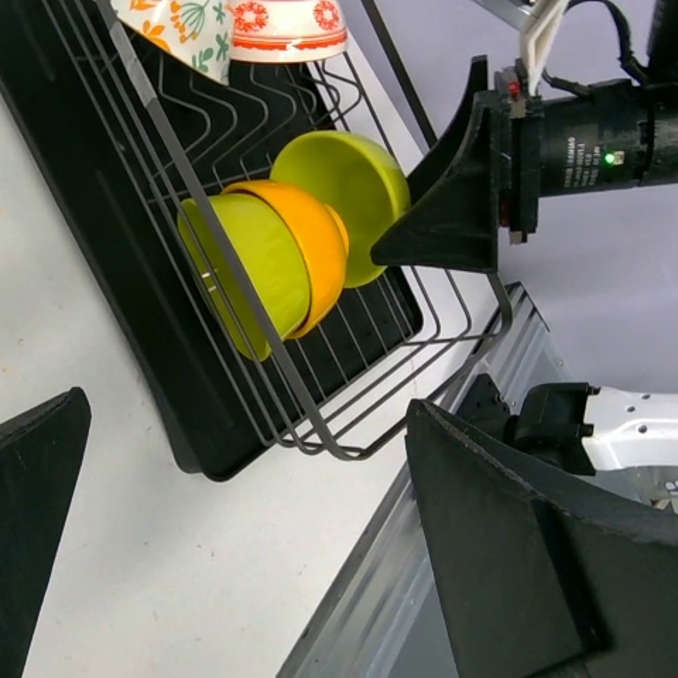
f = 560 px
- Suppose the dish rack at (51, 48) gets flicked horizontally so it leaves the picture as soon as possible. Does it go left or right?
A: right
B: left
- B
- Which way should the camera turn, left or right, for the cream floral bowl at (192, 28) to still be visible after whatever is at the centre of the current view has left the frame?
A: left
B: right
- A
